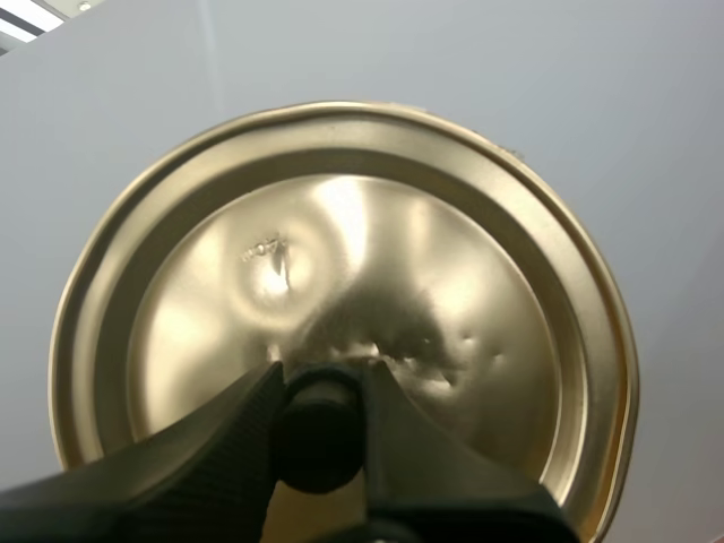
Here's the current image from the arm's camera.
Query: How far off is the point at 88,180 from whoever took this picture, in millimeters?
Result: 455
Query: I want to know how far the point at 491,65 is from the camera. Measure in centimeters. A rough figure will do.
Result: 42
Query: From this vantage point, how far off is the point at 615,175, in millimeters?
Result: 411
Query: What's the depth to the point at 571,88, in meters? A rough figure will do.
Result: 0.41
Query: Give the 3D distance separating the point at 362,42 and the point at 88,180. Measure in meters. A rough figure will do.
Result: 0.32
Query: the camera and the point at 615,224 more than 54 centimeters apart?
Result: No
